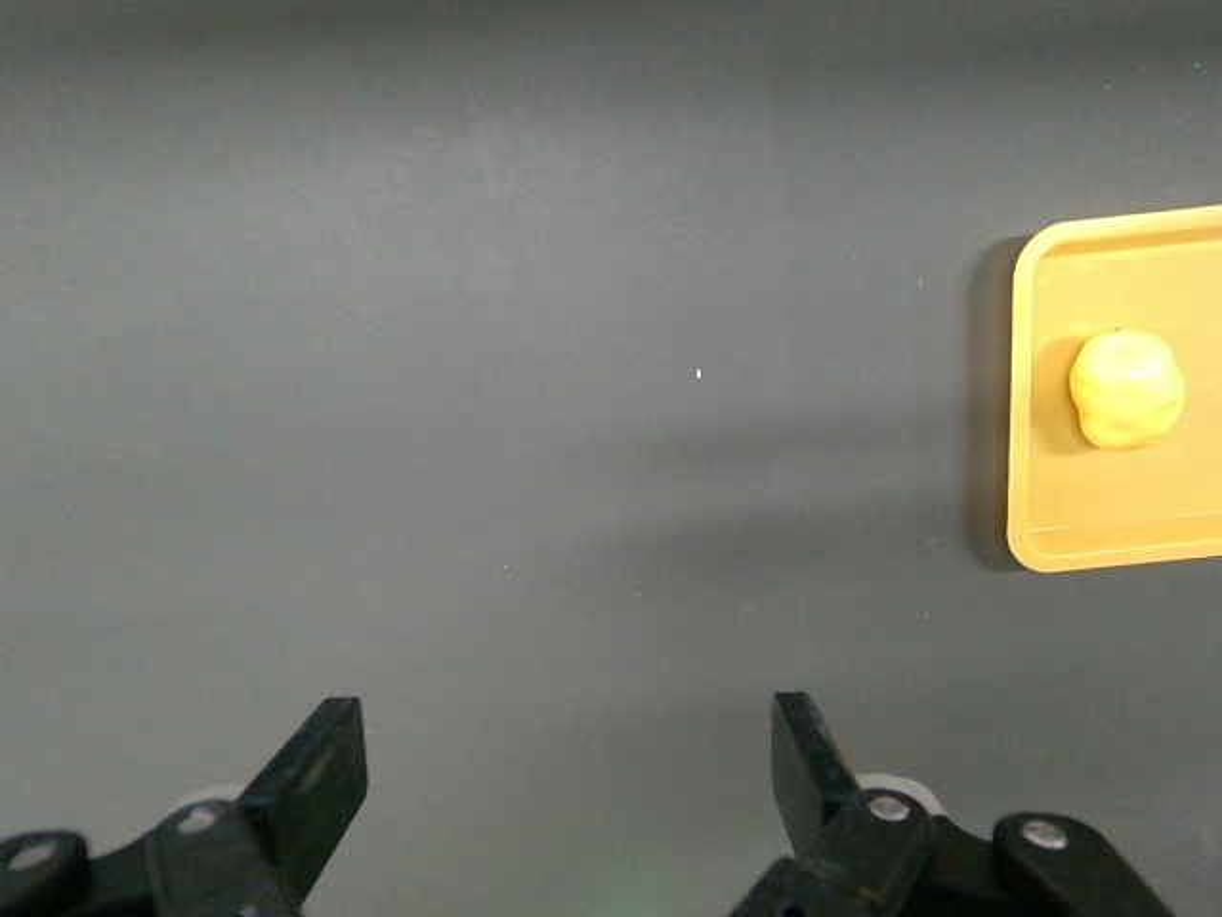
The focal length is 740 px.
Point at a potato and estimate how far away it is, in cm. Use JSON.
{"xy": [1125, 388], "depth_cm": 51.9}
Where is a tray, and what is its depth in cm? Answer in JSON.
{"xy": [1041, 541], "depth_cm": 59.0}
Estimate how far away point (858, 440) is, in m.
0.58
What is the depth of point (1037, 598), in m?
0.61
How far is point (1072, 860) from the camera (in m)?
0.09
